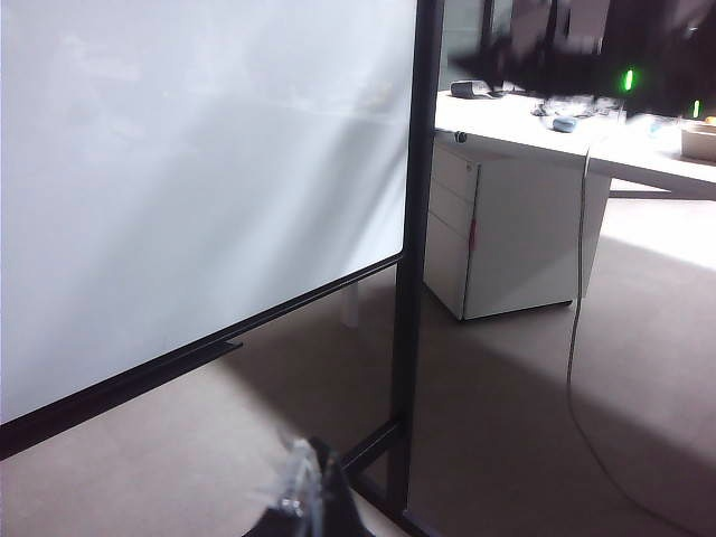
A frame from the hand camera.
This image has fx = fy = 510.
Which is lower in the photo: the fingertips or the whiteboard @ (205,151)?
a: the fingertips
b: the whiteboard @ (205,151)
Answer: a
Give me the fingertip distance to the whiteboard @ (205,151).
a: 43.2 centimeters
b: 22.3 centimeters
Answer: a
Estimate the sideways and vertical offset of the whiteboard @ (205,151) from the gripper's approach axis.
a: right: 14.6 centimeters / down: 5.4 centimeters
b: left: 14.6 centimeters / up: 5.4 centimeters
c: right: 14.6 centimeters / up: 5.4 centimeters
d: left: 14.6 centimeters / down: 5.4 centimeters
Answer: d
